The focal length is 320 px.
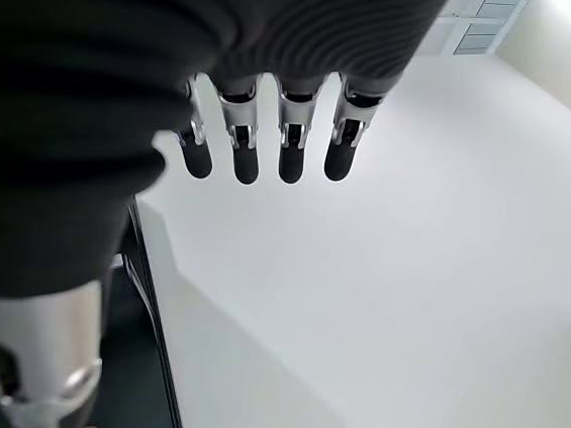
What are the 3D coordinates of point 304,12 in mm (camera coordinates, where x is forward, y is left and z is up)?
(65, -4, 39)

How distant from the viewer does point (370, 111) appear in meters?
0.133

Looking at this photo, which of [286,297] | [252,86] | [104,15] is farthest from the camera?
[286,297]

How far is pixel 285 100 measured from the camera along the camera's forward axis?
15.0 centimetres

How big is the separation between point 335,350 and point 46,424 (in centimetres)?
58.5

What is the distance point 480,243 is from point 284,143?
2.635ft

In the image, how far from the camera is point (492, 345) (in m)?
0.666

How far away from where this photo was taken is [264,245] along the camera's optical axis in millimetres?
681

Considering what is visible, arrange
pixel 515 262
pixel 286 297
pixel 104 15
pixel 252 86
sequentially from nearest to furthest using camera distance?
1. pixel 104 15
2. pixel 252 86
3. pixel 286 297
4. pixel 515 262

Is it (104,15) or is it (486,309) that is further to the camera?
(486,309)

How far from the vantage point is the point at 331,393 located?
1.800 feet

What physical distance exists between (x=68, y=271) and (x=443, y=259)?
0.825 meters

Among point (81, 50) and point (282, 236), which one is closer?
point (81, 50)

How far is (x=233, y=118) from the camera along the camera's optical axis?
0.507ft

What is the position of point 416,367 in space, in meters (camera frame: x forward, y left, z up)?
(0.604, -0.248, -0.293)

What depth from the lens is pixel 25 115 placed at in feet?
0.144

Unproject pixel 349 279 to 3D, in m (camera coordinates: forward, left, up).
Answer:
(0.680, -0.135, -0.140)

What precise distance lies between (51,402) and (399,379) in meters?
0.643

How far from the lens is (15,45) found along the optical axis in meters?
0.042

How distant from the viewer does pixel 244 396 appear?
0.517 meters

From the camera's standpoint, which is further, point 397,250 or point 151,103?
point 397,250

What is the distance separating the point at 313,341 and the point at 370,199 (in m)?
0.400

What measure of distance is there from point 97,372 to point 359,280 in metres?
0.657
